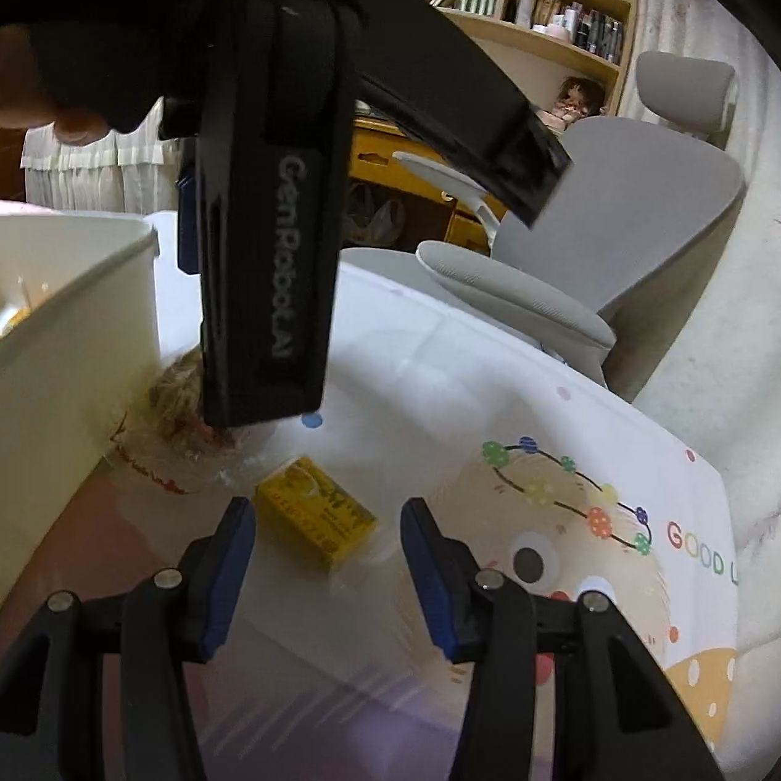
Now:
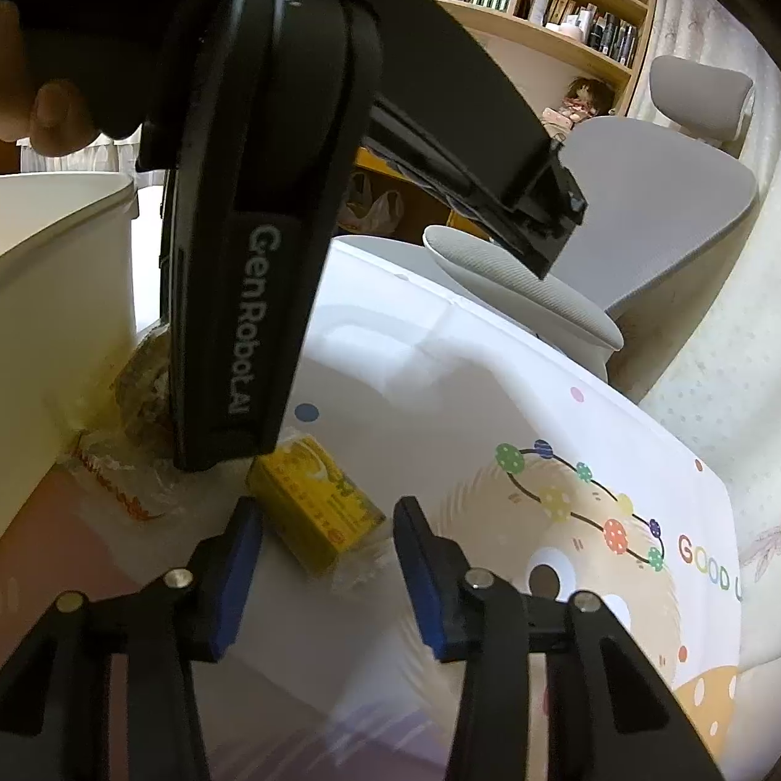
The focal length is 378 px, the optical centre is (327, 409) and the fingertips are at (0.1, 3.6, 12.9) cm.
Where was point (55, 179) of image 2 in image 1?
[77, 221]
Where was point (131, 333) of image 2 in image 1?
[156, 359]
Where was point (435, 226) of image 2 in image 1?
[427, 242]
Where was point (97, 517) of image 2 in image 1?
[131, 510]
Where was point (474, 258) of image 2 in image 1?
[465, 270]
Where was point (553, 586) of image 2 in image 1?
[536, 568]
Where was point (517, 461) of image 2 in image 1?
[502, 456]
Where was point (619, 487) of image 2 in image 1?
[604, 478]
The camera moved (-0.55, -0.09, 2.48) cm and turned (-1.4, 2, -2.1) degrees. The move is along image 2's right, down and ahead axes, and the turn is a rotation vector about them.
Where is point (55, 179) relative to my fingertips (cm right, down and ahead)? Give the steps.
Same point in image 1: (77, 221)
Lens distortion: too large to triangulate
Depth: about 11.6 cm
Right of the camera: about -12.5 cm
Down from the camera: about -10.6 cm
Offset = (right, down, depth) - fingertips = (-12.5, -10.6, 11.6) - (0.1, 3.6, 12.9) = (-12.6, -14.2, -1.3) cm
Is that point where the fingertips would close? no
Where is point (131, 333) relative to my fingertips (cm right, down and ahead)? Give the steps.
Same point in image 1: (156, 359)
Lens distortion: too large to triangulate
Depth: about 14.9 cm
Right of the camera: about -8.7 cm
Down from the camera: about -3.4 cm
Offset = (right, down, depth) - fingertips = (-8.7, -3.4, 14.9) - (0.1, 3.6, 12.9) = (-8.8, -7.0, 2.0) cm
Is that point where the fingertips would close? no
